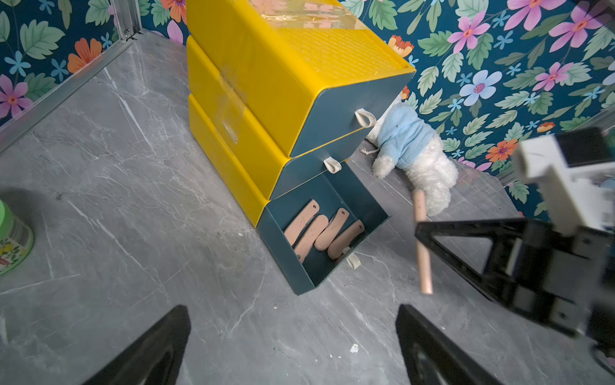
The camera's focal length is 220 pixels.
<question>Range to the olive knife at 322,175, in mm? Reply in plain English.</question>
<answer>There isn't an olive knife in this view.</answer>
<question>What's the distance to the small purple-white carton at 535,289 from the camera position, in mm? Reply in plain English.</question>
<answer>No small purple-white carton in view, so I can't say.</answer>
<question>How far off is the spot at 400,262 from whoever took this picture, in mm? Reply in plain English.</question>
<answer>The camera is 394 mm from the spot at 400,262.</answer>
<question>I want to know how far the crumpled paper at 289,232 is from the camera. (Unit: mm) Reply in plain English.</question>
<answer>I can't find the crumpled paper in this picture.</answer>
